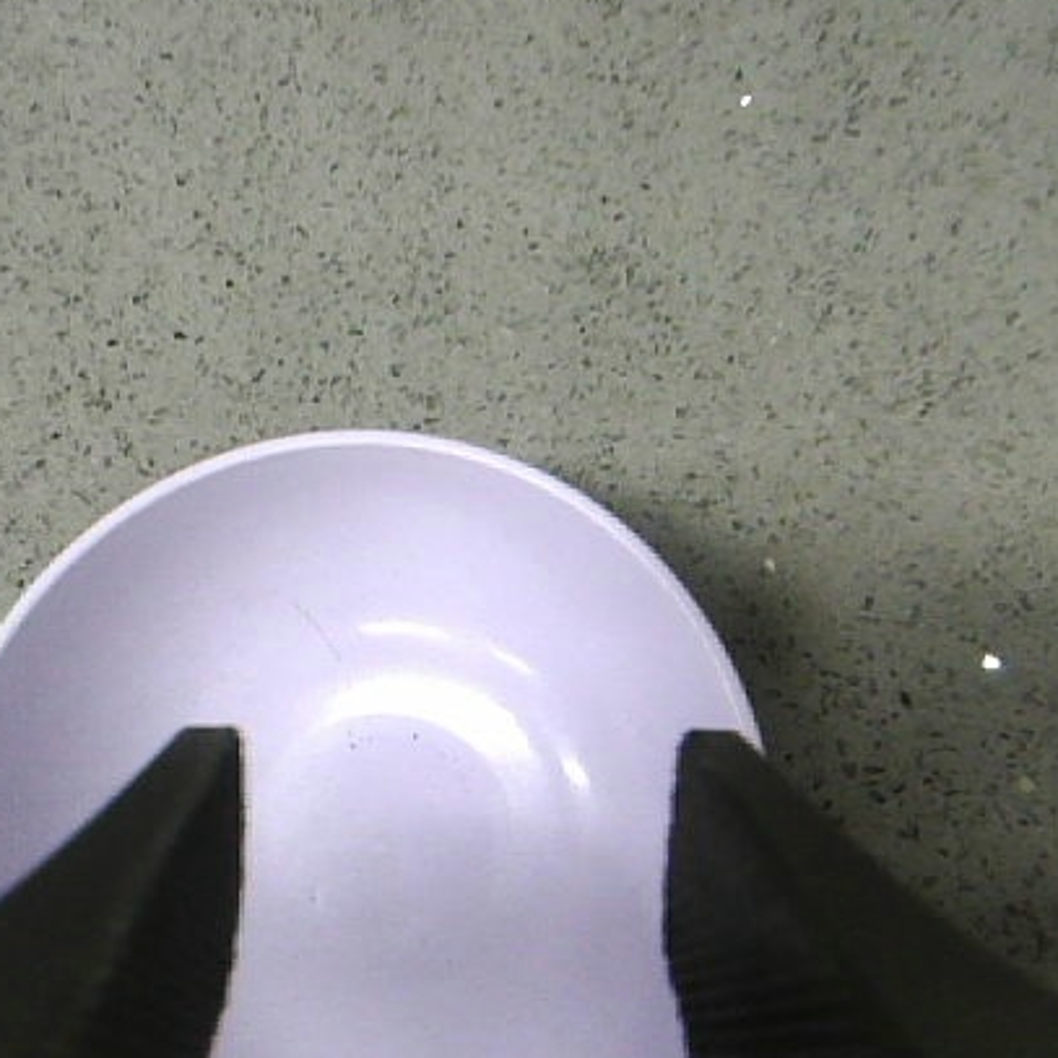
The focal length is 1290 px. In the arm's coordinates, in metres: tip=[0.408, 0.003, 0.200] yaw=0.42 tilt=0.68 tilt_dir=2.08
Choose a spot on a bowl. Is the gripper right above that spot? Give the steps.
Bowl: at (461, 674)
Where the gripper would land: (493, 871)
Offset right in the image ≈ -0.007 m
Offset up in the image ≈ 0.037 m
Image right, in the arm's axes = (cos(yaw), sin(yaw)) = (cos(0.42), sin(0.42)) = (0.913, 0.408)
Image up, in the arm's axes = (-sin(yaw), cos(yaw)) = (-0.408, 0.913)
Move = offset right * image right + offset up * image up = -0.007 * (0.913, 0.408) + 0.037 * (-0.408, 0.913) = (-0.021, 0.031) m
Target = tip + move = (0.408, 0.003) + (-0.021, 0.031) = (0.387, 0.034) m
Distance to move = sqrt((-0.021)^2 + 0.031^2) = 0.037 m
Lined up (within 0.02 m)? 0.037 >= 0.02, so no
